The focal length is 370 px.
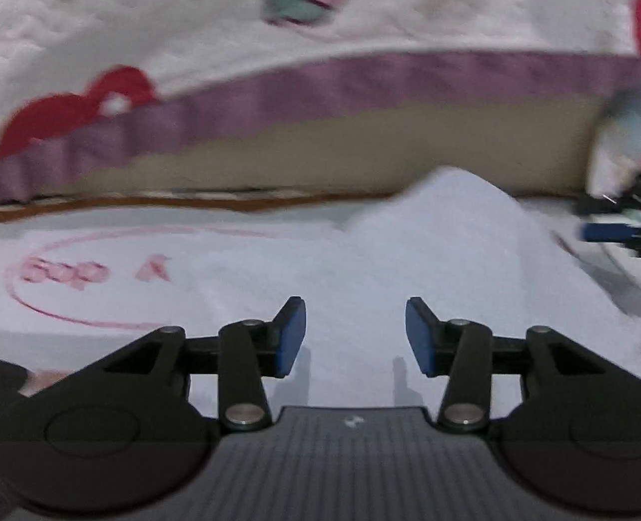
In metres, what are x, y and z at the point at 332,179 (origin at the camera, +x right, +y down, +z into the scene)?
(0.011, -0.072, 0.328)

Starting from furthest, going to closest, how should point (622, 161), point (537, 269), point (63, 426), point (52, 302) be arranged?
point (622, 161) → point (537, 269) → point (52, 302) → point (63, 426)

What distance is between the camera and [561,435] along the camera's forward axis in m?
0.05

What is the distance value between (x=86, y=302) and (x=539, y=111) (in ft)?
1.44

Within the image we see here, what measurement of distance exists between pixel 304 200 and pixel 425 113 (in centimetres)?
13.4

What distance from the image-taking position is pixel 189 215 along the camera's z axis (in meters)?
0.31

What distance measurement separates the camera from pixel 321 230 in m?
0.31

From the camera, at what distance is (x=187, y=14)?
221 mm

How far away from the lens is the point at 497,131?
1.053 ft

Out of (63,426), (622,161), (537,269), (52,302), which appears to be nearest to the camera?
(63,426)

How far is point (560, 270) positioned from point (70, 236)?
16.73 inches

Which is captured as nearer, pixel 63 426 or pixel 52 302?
pixel 63 426

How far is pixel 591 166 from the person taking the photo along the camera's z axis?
1.171 feet

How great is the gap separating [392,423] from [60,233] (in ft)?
1.04

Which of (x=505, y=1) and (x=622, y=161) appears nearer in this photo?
(x=505, y=1)

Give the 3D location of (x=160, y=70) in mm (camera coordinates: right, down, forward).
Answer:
(-130, -146, 249)

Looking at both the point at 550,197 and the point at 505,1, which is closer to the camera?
the point at 505,1

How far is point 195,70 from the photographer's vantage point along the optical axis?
25.1cm

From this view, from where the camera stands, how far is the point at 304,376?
200 millimetres

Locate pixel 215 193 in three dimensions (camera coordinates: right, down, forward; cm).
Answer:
(-9.8, -6.0, 33.3)

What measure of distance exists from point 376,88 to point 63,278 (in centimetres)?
28.1

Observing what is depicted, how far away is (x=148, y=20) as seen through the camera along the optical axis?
0.22 meters

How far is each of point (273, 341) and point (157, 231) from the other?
0.22 metres
